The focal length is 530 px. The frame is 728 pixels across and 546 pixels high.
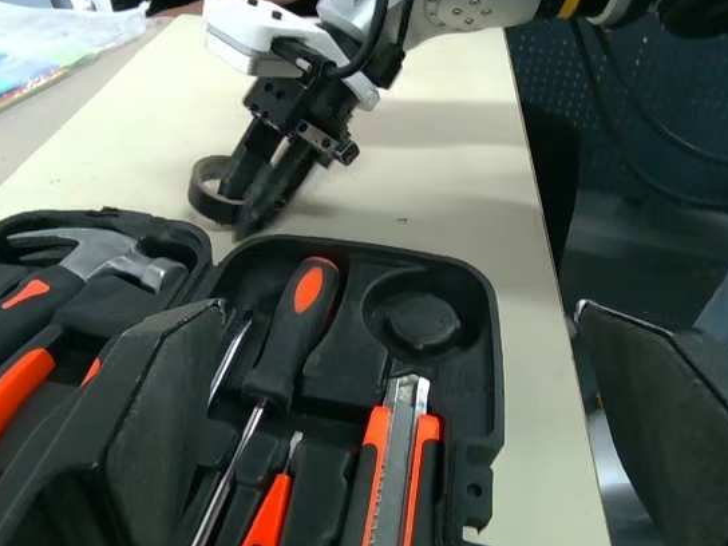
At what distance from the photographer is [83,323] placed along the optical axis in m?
0.244

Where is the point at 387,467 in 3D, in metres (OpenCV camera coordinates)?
(0.008, 0.070, 0.186)

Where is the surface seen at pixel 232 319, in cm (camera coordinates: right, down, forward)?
(-6.3, 2.2, 25.3)

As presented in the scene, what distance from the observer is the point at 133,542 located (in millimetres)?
64

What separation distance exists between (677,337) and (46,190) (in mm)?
379

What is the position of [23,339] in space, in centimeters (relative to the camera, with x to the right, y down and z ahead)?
(-15.6, 3.0, 23.8)

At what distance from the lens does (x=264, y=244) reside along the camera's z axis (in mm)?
281

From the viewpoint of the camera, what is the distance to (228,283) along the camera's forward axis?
26.4 cm

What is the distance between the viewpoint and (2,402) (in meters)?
0.208

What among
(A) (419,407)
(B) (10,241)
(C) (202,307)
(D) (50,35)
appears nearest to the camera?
(C) (202,307)

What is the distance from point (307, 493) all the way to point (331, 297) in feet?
0.324

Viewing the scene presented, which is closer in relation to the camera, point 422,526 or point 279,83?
point 422,526

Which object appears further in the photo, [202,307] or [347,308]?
[347,308]

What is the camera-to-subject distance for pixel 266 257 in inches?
11.11

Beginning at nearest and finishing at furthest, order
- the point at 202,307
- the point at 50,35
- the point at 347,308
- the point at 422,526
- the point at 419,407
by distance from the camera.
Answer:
the point at 202,307 < the point at 422,526 < the point at 419,407 < the point at 347,308 < the point at 50,35

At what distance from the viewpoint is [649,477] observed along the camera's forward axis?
0.079 m

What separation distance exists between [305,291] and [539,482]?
0.434ft

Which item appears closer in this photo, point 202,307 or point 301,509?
point 202,307

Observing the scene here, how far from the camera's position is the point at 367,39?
27.0cm

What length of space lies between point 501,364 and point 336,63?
6.81 inches

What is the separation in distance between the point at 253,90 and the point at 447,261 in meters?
0.146

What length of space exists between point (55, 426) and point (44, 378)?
0.650 feet

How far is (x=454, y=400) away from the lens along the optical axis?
0.694ft
